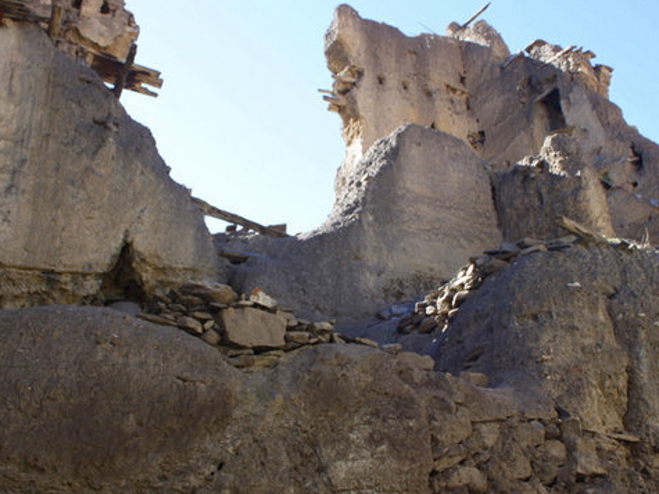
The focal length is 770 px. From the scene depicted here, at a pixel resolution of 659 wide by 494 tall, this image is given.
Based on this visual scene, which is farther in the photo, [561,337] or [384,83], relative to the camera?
[384,83]

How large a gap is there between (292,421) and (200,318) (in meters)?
0.91

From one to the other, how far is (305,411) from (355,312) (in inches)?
159

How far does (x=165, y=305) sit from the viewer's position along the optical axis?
486cm

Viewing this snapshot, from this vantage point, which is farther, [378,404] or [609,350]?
[609,350]

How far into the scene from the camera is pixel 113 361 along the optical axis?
3984 millimetres

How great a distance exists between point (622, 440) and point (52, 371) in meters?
3.90

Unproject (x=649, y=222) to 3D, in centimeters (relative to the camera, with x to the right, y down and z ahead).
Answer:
(583, -44, 1398)

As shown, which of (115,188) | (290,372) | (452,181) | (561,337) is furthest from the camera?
(452,181)

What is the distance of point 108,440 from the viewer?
149 inches

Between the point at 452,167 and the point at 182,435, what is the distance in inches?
270

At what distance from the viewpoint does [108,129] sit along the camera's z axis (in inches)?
281

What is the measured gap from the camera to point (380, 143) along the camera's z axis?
33.4ft

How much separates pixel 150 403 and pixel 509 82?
15.1 m

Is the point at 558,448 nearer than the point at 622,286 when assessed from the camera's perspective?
Yes

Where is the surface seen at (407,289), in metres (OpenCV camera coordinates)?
(0.91, 0.49, 9.01)

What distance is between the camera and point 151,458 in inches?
152

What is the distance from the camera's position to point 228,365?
4.37 meters

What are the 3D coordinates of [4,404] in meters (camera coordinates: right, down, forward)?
(-1.53, 0.74, 3.67)

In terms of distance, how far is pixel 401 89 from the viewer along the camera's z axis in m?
17.4

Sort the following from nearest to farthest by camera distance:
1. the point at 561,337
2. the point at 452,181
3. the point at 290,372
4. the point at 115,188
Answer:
the point at 290,372 → the point at 561,337 → the point at 115,188 → the point at 452,181

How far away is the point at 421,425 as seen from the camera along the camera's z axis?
15.1 feet

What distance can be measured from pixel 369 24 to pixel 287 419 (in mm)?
14785
